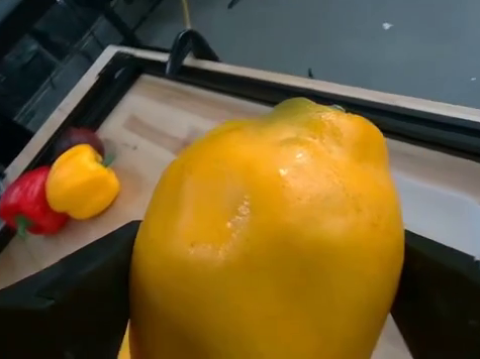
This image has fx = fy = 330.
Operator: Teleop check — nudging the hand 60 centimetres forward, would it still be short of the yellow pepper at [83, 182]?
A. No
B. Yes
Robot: A.
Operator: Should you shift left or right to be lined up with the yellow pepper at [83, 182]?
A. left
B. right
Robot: A.
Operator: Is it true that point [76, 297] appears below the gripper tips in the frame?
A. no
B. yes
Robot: B.
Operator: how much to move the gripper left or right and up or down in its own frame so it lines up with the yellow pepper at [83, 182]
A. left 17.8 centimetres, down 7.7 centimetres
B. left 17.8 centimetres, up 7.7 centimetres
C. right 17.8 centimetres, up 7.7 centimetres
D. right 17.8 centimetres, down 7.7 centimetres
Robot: A.
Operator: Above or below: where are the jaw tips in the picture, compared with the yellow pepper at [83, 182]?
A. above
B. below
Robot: B.
